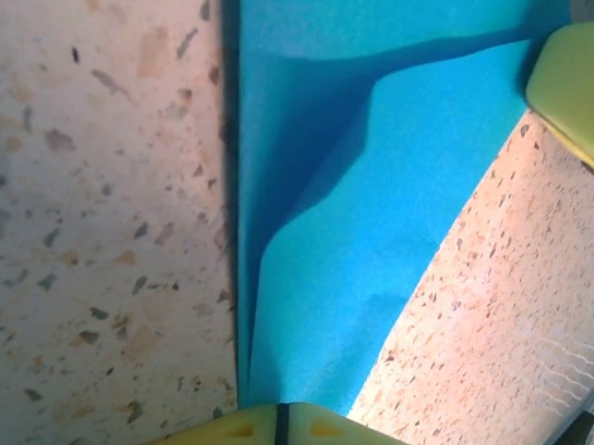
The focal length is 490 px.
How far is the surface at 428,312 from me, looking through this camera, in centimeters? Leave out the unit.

12.4

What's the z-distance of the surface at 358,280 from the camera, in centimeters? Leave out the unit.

9.4

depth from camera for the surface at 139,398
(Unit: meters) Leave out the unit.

0.067

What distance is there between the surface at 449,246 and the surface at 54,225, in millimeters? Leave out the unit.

93

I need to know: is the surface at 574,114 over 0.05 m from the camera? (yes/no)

Yes.

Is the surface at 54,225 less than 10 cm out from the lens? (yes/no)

Yes.

